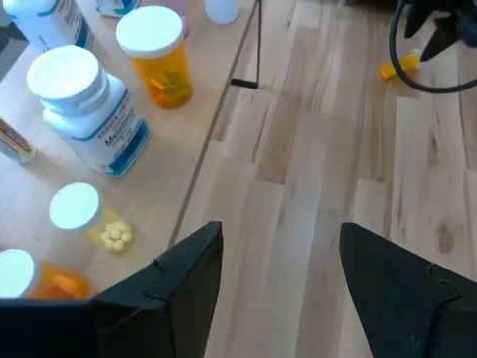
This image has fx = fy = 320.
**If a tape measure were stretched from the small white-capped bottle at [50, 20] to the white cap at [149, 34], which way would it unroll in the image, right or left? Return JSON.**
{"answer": "right"}

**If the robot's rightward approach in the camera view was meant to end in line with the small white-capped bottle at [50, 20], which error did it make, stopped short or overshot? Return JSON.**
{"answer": "overshot"}

